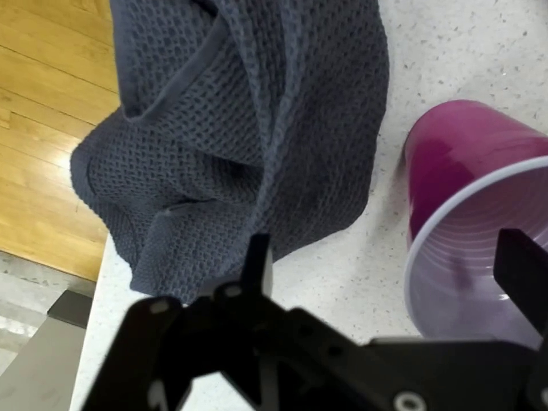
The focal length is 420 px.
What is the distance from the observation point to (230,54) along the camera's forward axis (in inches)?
6.89

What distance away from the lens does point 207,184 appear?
0.232 m

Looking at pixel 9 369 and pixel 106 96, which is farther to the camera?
pixel 9 369

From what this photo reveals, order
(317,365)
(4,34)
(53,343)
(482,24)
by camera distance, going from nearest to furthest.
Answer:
1. (317,365)
2. (482,24)
3. (4,34)
4. (53,343)

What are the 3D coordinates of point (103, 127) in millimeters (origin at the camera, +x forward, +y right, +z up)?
(238, -94, 43)

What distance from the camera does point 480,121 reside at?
175 millimetres

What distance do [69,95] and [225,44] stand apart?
3.789ft

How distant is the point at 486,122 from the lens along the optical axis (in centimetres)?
17.1

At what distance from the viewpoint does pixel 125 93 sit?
194mm

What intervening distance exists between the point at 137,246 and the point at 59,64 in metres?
1.043

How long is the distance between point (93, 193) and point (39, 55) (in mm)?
1076

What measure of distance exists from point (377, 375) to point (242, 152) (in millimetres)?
146

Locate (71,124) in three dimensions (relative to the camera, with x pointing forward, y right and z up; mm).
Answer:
(1213, -564, 228)

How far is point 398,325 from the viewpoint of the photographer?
1.028ft

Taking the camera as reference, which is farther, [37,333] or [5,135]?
[37,333]

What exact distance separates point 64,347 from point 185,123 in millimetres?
1414

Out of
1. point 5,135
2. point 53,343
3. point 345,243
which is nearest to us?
point 345,243

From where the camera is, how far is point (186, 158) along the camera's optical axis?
0.217 meters

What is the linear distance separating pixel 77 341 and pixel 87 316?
0.306ft

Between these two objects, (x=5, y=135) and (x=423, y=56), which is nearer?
(x=423, y=56)

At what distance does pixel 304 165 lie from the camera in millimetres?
202

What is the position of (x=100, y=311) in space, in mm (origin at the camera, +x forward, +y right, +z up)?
(342, -136, -84)

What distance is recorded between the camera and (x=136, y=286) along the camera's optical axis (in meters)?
0.282
